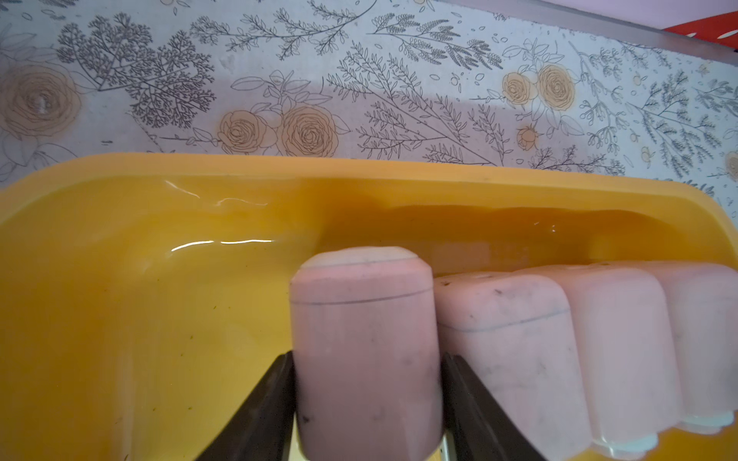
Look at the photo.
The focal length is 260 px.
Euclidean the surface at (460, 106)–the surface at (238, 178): 6.9 inches
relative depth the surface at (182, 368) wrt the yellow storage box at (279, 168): 1.8 inches
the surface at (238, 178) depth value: 3.7 inches
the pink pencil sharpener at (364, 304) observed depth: 3.2 inches
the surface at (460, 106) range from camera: 7.9 inches
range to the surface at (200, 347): 5.7 inches
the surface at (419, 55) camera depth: 7.7 inches
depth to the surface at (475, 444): 2.9 inches
